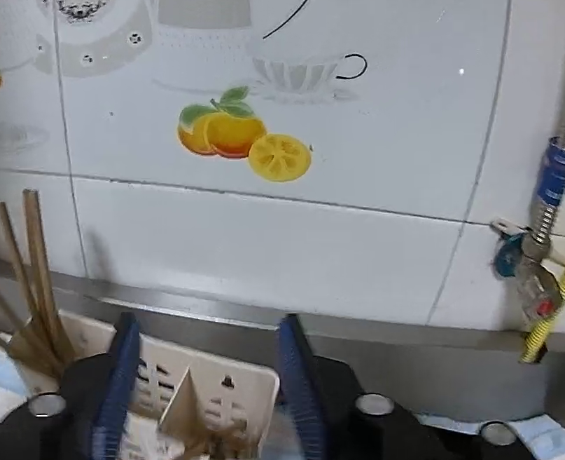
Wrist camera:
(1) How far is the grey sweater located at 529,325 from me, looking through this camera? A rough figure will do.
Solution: I don't see any grey sweater in this image.
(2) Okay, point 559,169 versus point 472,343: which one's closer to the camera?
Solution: Between point 559,169 and point 472,343, the one more in the foreground is point 559,169.
